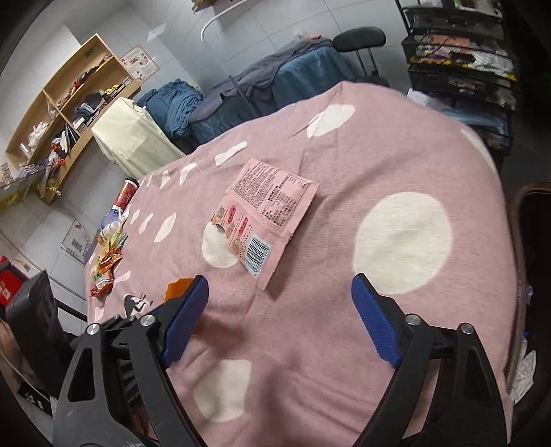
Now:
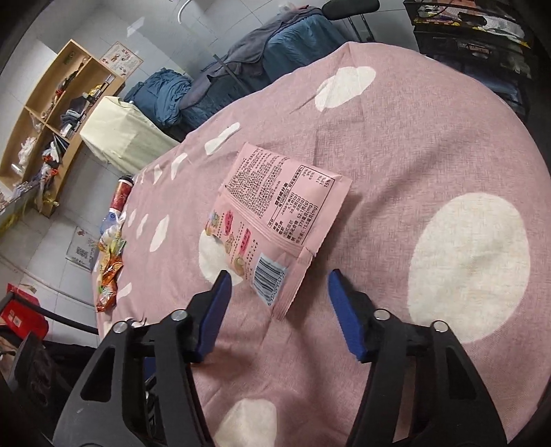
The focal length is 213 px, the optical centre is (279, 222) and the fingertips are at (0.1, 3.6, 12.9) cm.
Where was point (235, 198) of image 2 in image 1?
[239, 196]
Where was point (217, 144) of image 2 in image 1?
[226, 157]
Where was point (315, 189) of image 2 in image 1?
[296, 190]
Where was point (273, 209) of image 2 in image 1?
[266, 203]
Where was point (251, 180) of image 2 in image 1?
[253, 184]
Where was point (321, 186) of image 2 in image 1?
[299, 188]
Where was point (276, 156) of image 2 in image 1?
[272, 168]
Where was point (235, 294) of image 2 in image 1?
[229, 274]
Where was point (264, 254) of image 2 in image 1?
[256, 234]
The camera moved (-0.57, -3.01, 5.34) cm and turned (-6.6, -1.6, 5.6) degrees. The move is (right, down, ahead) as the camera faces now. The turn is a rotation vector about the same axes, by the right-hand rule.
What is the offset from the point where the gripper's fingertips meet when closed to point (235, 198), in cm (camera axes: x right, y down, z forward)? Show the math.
Match in image 1: (239, 196)
Lens distortion: small
Without the rotation = (239, 196) rotated by (6.6, 1.6, -5.6) degrees = (241, 175)
Disparity in y = 175 − 198 = -23 px
Pixels from centre = 175 − 222 = -47 px
Depth = (focal length × move down − pixels from centre × move ahead) ÷ disparity = (213 × (-3.01) − (-47) × 5.34) ÷ (-23) = (-641.13 − (-250.98)) ÷ (-23) = -390.15 ÷ (-23) = 17.0 cm
Right of the camera = (x − centre x) × depth ÷ focal length = (235 − 279) × 17.0 ÷ 213 = -3.5 cm
Down from the camera = (y − centre y) × depth ÷ focal length = (198 − 222) × 17.0 ÷ 213 = -1.9 cm
Offset = (right, down, depth) − fingertips = (-3.5, -1.9, 17.0) − (0.1, 3.6, 12.9) = (-3.6, -5.5, 4.1) cm
Would closing now pinch that exact spot? no
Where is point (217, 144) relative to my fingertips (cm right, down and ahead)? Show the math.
Match in image 1: (226, 157)
Lens distortion: small
Without the rotation = (226, 157) rotated by (6.6, 1.6, -5.6) degrees = (223, 135)
Disparity in y = 135 − 144 = -9 px, too small to triangulate
Depth by eye ≈ 27.9 cm
Right of the camera ≈ -8.9 cm
Down from the camera ≈ -11.1 cm
Offset = (right, down, depth) − fingertips = (-8.9, -11.1, 27.9) − (0.1, 3.6, 12.9) = (-9.0, -14.7, 15.0) cm
Would closing now pinch that exact spot? no
